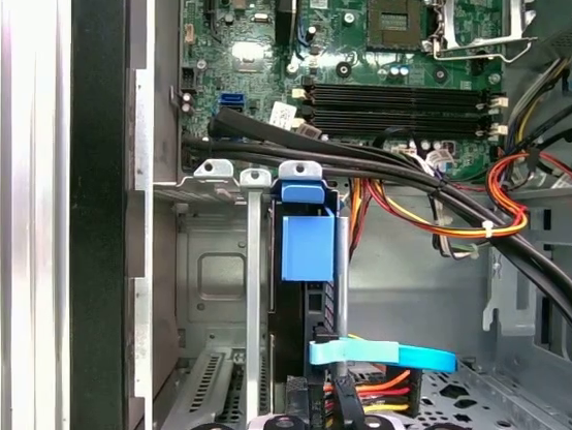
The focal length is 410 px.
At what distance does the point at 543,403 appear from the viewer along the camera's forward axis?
254 millimetres

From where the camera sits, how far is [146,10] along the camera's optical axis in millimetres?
153

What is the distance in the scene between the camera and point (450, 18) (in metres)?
0.306

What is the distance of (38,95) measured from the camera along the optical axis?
0.316m

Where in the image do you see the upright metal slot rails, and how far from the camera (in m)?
[252, 288], 0.166 m

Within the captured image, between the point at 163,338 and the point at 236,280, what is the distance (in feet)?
0.249

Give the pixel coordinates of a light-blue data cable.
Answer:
(381,355)

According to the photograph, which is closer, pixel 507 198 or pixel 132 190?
pixel 132 190

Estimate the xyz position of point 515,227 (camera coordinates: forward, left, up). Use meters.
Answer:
(0.225, -0.130, -0.007)

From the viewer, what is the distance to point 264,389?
0.166m

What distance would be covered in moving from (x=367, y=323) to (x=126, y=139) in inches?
9.51

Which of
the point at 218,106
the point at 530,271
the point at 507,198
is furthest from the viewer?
the point at 218,106

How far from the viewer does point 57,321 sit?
12.28 inches

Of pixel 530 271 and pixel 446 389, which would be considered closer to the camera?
pixel 530 271

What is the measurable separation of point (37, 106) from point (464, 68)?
1.071ft

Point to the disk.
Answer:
[309,250]

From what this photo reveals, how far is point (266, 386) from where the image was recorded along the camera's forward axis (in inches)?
6.54

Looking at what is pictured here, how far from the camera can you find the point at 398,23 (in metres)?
0.310

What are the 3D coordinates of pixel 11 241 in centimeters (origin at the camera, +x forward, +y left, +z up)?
(31.2, 20.7, -2.0)

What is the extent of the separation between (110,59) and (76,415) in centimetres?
12.5
